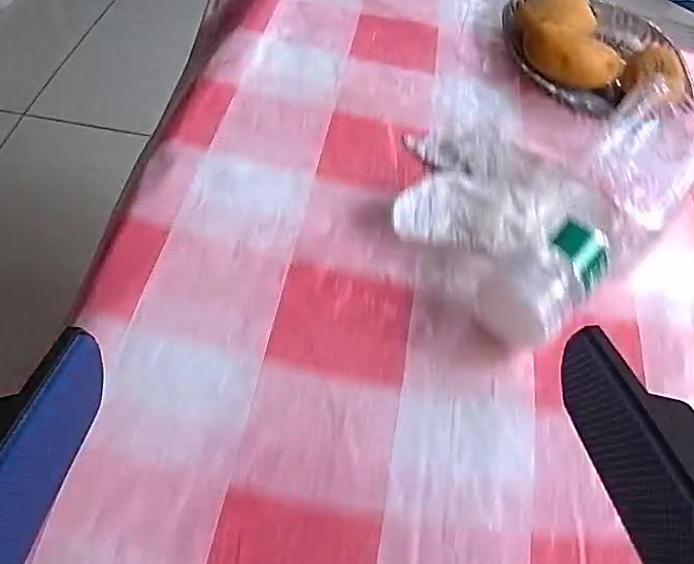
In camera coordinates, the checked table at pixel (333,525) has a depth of 8.6 in.
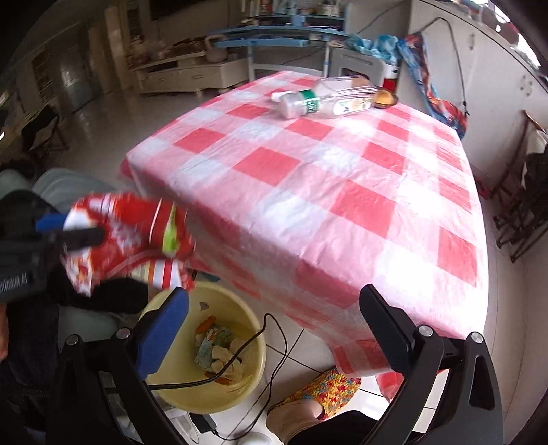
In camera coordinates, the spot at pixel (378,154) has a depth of 9.5 in.
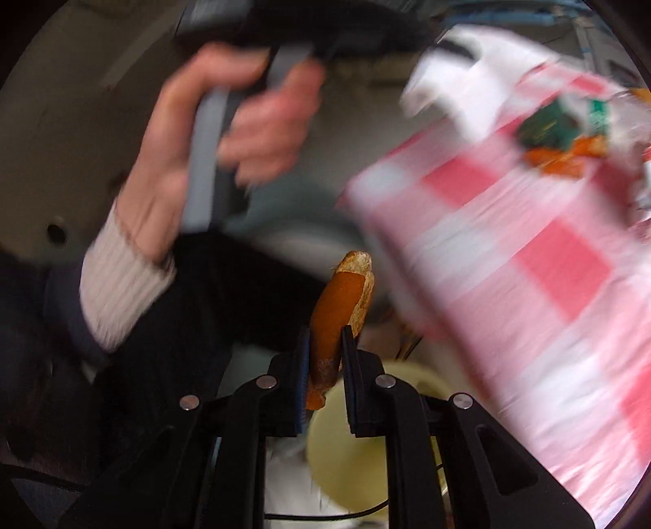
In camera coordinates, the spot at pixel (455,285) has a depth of 5.2 in.
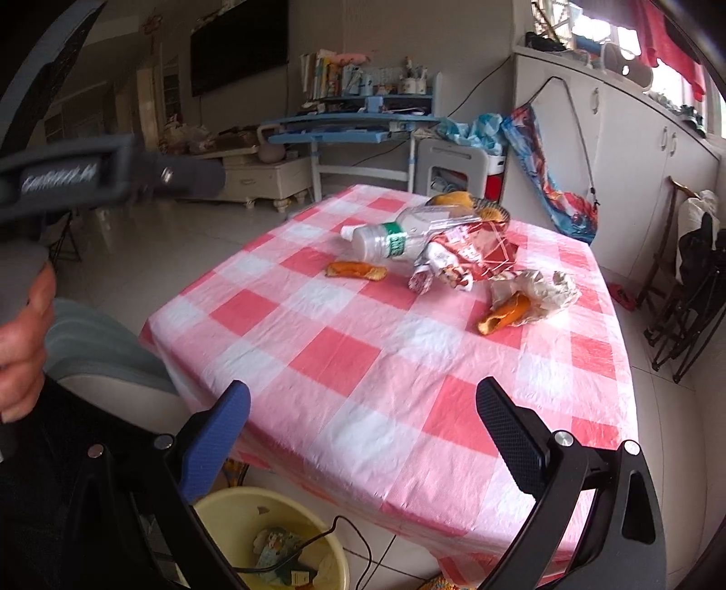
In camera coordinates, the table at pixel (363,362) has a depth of 8.6 in.
